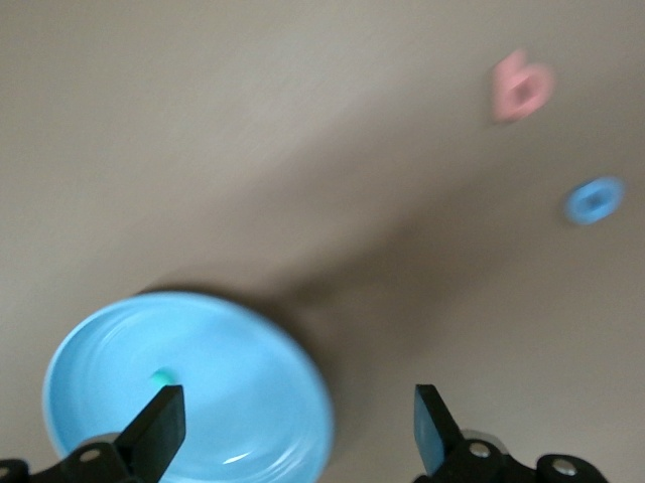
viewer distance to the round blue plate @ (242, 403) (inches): 10.9
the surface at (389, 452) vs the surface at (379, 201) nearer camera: surface at (379, 201)
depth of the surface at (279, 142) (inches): 9.3
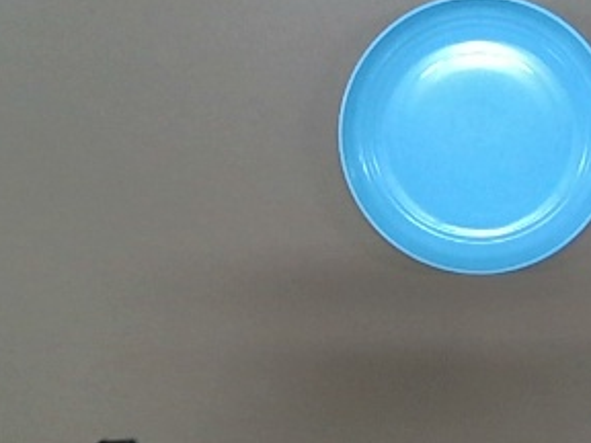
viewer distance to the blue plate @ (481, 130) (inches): 21.9
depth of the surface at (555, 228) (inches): 21.5
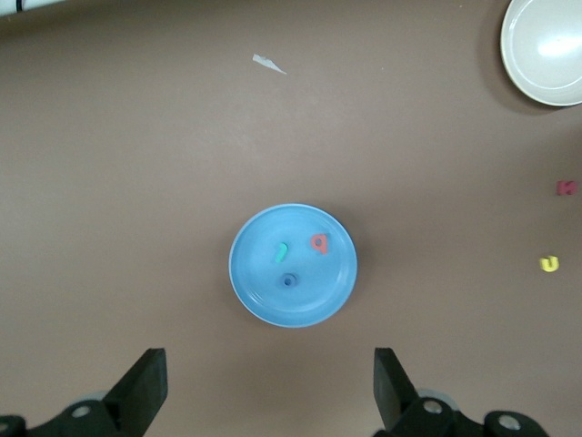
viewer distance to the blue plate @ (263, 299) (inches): 22.3
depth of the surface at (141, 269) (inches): 22.2
